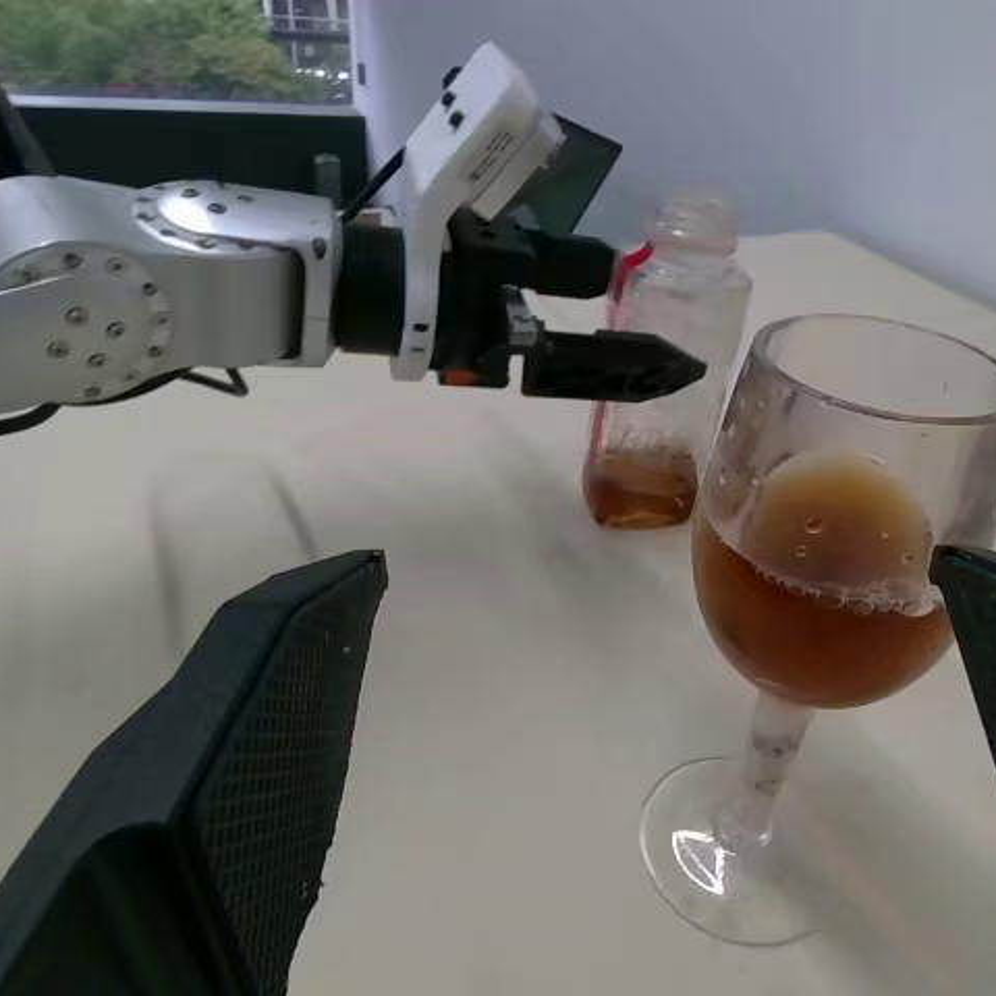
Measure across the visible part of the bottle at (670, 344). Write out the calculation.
True size ≈ 15.4 cm
Edge pixels: (634, 528), (701, 191)
Apparent size = sqrt((701 - 634)^2 + (528 - 191)^2) = 344 px
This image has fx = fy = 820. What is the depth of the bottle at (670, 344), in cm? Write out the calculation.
Depth = focal length * true size / apparent size = 820 * 15.4 / 344 = 36.7 cm
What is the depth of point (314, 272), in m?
0.284
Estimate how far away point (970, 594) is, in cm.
9.6
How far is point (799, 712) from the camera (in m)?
0.256
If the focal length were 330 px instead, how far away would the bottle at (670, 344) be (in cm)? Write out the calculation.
Depth = focal length * true size / apparent size = 330 * 15.4 / 344 = 14.8 cm
